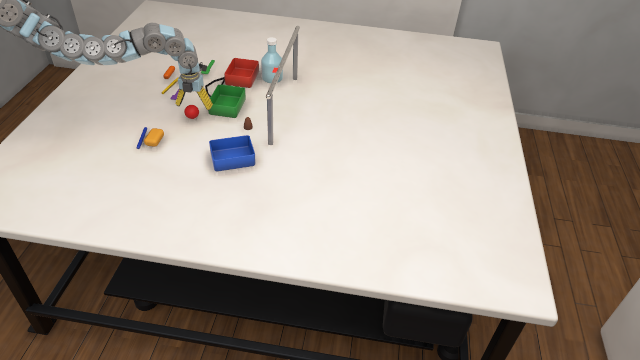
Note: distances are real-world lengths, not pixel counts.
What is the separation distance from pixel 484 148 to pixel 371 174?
19.33 inches

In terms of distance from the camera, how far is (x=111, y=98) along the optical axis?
2143 mm

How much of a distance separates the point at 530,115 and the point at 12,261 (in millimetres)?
2972

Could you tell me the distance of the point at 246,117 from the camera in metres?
2.009

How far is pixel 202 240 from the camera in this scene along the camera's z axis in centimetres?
160.2

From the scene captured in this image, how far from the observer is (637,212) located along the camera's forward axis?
2.862m

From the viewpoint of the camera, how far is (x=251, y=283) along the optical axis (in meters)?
2.098

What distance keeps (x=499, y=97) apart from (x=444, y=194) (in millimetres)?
735

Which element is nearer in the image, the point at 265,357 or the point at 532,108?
the point at 265,357

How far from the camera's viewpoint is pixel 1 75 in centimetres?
325.1

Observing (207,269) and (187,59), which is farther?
(187,59)

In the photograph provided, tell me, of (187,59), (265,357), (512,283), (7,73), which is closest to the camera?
(512,283)

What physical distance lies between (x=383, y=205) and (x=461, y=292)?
0.400 metres

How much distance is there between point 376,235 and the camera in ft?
5.423

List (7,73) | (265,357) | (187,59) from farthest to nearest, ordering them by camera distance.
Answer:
(7,73) > (265,357) > (187,59)

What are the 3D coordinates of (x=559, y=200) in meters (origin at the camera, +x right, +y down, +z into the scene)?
(1.351, 0.116, 2.903)

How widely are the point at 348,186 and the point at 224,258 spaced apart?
20.31 inches

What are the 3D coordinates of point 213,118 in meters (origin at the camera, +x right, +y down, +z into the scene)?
(-0.429, -0.248, 2.074)

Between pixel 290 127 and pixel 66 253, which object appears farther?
pixel 66 253

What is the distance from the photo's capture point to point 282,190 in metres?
1.785

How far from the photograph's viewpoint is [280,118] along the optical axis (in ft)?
6.879

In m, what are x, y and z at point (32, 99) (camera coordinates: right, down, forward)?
(-1.884, -0.527, 3.372)

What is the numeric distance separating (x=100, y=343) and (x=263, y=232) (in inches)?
39.90
